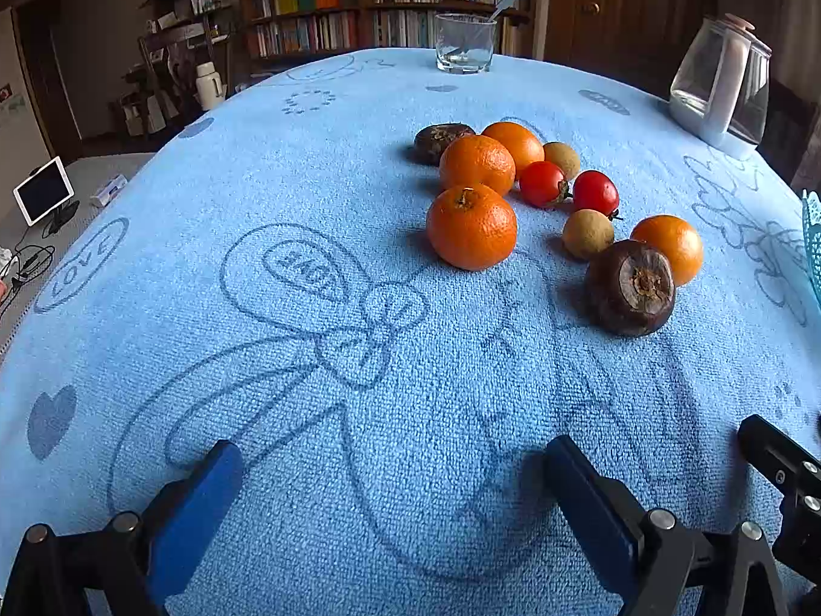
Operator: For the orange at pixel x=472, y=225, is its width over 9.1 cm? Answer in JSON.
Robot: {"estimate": false}
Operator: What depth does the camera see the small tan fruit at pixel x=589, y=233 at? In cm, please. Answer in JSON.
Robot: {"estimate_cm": 15.0}
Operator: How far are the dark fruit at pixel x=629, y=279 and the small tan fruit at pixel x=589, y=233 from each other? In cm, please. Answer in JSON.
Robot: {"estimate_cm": 3.5}
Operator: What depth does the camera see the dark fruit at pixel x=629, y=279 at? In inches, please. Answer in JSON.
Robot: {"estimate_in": 4.9}
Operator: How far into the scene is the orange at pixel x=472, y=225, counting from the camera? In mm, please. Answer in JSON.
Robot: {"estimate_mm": 138}
